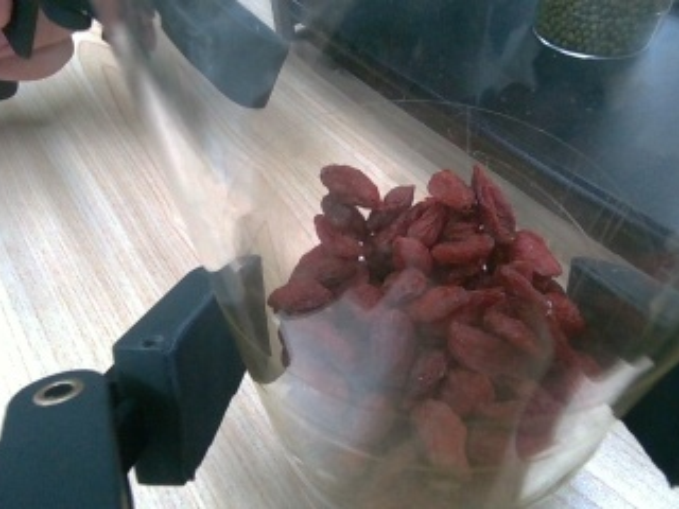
Operator: distance camera the spot at <228, 478>
Robot: 112 millimetres
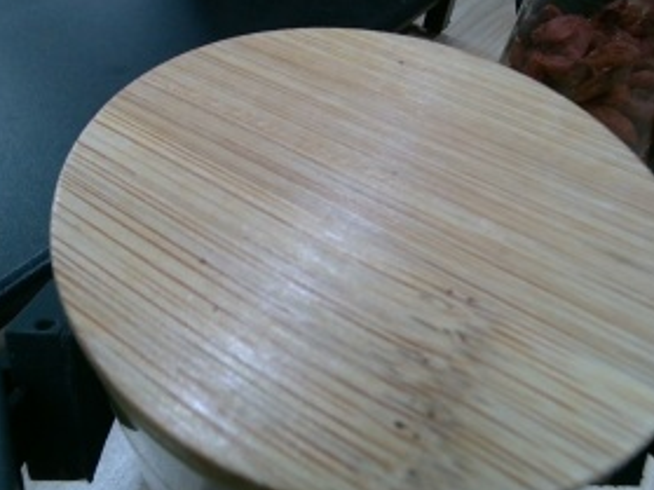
Operator: distance camera the spot at <477, 5>
Robot: 300 millimetres
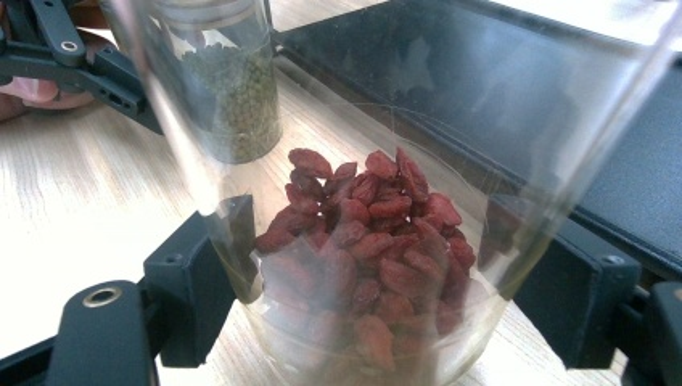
Operator: distance camera the spot at <105, 254>
Robot: 146 millimetres
